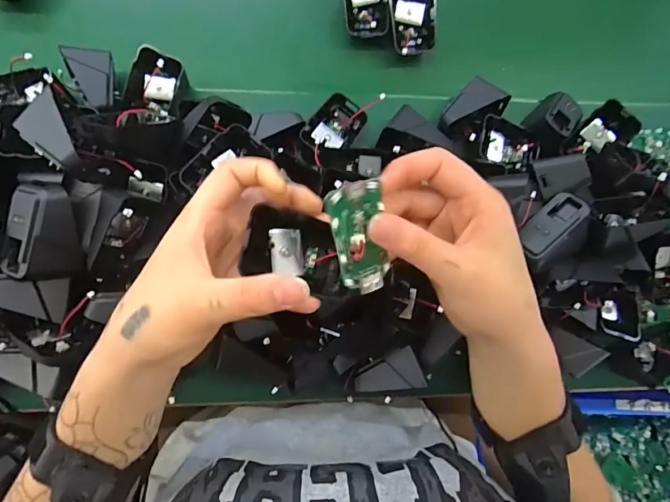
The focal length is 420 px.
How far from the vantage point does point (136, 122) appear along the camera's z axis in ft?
1.150

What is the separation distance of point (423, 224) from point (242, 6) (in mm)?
323

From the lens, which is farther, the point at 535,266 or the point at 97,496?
the point at 535,266

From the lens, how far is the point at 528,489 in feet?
0.823

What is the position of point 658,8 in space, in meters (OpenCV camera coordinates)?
(0.423, -0.317, 0.545)

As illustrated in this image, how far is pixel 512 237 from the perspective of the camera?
237mm

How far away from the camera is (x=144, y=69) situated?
0.370 meters

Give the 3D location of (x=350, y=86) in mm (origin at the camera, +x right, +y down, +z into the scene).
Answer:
(16, -171, 434)

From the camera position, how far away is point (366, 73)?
0.435 m

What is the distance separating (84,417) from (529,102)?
1.597ft

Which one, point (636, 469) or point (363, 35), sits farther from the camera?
point (636, 469)

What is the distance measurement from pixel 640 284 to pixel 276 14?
43.9 centimetres

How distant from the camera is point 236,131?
334 mm

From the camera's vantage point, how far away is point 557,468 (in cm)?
24.2

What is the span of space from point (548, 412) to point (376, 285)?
15.3cm

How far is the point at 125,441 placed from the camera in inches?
10.17

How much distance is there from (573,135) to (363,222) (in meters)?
0.308

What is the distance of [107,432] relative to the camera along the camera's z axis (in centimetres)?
24.7

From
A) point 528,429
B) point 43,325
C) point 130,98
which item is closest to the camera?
point 528,429

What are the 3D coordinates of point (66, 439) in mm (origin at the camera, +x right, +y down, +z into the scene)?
(-160, 112, 248)

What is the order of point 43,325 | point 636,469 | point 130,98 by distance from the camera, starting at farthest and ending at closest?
1. point 636,469
2. point 130,98
3. point 43,325

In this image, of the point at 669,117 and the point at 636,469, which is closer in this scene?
the point at 669,117

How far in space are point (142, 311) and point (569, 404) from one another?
27.6cm
